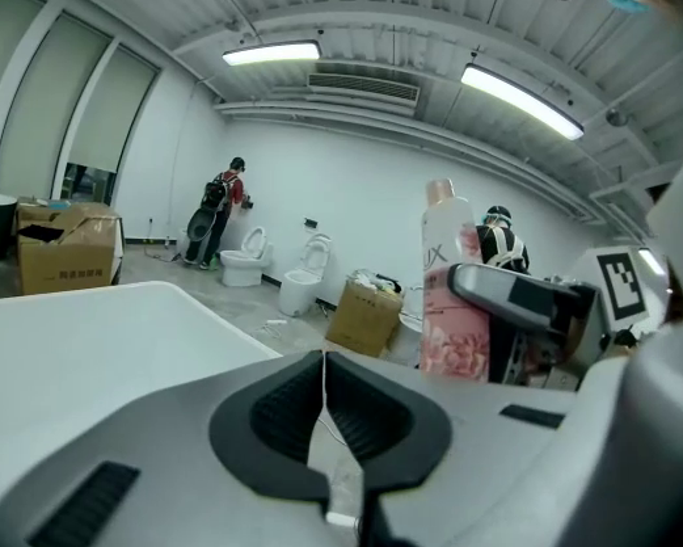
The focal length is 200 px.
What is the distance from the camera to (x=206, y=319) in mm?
695

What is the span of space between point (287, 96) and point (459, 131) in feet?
8.088

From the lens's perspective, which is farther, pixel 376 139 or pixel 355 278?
pixel 376 139

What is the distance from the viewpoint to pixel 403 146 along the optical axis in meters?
2.376

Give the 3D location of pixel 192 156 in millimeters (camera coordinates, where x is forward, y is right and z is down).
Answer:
(2421, -2461, -1914)

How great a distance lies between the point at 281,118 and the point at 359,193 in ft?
5.997

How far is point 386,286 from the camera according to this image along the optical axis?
216.7 cm

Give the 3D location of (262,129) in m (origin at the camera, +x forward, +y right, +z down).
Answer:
(2.655, -1.286, -2.410)

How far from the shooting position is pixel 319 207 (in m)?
2.695

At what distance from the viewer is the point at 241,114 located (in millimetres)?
2616

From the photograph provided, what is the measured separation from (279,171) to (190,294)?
7.082 feet

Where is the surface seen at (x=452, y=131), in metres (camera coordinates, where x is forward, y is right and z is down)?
(1.843, 1.342, -1.613)

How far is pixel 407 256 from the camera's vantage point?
259.1cm

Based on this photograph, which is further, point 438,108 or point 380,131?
point 380,131

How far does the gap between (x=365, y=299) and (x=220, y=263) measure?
7.495 ft

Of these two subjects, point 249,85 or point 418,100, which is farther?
point 249,85

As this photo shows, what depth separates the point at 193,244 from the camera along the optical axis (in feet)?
7.564

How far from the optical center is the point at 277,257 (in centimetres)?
291.4

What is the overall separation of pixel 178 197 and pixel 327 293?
2.919 m

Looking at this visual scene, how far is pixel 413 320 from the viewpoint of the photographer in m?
2.246

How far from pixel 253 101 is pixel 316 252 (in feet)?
8.199
